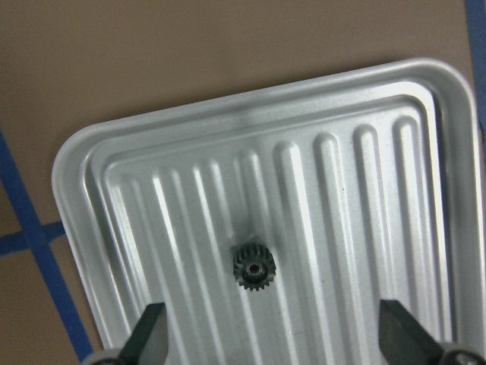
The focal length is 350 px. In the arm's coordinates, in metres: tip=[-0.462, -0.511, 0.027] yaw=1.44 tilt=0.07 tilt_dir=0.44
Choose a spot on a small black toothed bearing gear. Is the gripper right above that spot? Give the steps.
Small black toothed bearing gear: at (254, 264)
Going straight down, the gripper lands at: (265, 283)
Error right in the picture: about -0.006 m
Error up in the picture: about 0.015 m
Picture right, in the arm's axes = (cos(yaw), sin(yaw)) = (cos(1.44), sin(1.44)) = (0.130, 0.991)
Picture up, in the arm's axes = (-sin(yaw), cos(yaw)) = (-0.991, 0.130)
Move = error right * picture right + error up * picture up = -0.006 * (0.130, 0.991) + 0.015 * (-0.991, 0.130) = (-0.016, -0.004) m
Goal = tip + move = (-0.462, -0.511) + (-0.016, -0.004) = (-0.478, -0.515) m
Length of the move = sqrt((-0.016)^2 + (-0.004)^2) = 0.016 m
Lined up (within 0.02 m)? 0.016 < 0.02, so yes
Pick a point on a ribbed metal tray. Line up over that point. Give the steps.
Ribbed metal tray: at (350, 169)
Going straight down, the gripper lands at: (265, 283)
Error right in the picture: about 0.044 m
Error up in the picture: about 0.062 m
Picture right, in the arm's axes = (cos(yaw), sin(yaw)) = (cos(1.44), sin(1.44)) = (0.130, 0.991)
Picture up, in the arm's axes = (-sin(yaw), cos(yaw)) = (-0.991, 0.130)
Move = error right * picture right + error up * picture up = 0.044 * (0.130, 0.991) + 0.062 * (-0.991, 0.130) = (-0.056, 0.052) m
Goal = tip + move = (-0.462, -0.511) + (-0.056, 0.052) = (-0.518, -0.459) m
Length of the move = sqrt((-0.056)^2 + 0.052^2) = 0.076 m
Lined up before the move (within 0.02 m)? 0.076 >= 0.02, so no
